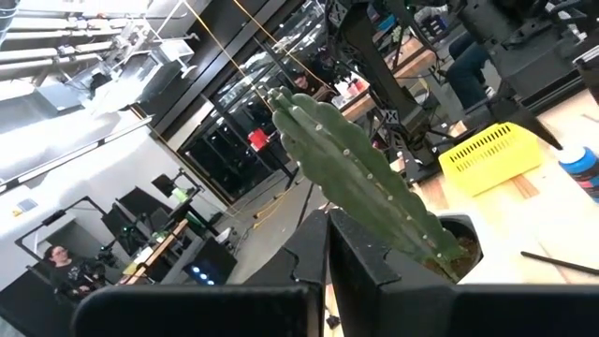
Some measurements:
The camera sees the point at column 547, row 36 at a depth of 1 ft.
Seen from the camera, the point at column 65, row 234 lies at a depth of 11 ft.
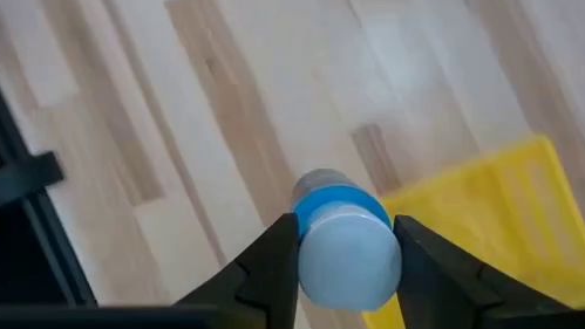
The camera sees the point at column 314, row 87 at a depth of 1 ft.
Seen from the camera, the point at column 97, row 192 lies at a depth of 1 ft.
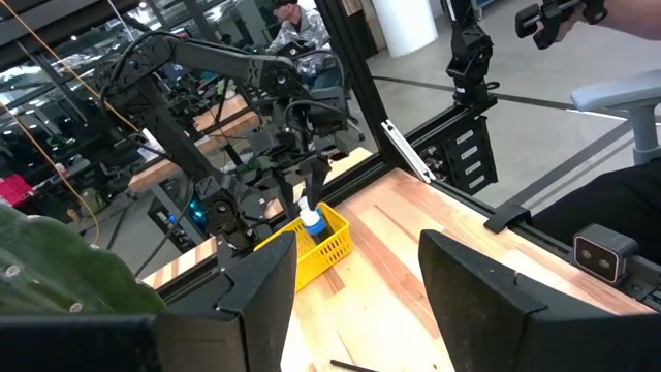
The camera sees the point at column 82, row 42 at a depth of 12 ft.
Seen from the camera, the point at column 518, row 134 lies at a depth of 7 ft.
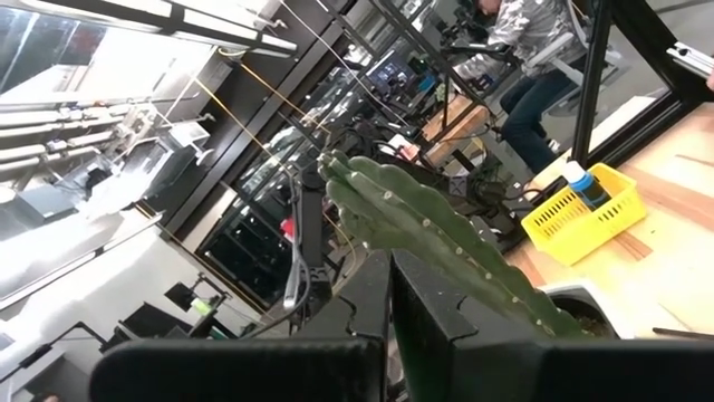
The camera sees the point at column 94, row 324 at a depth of 12 ft.
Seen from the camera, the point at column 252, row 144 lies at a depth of 15 ft.
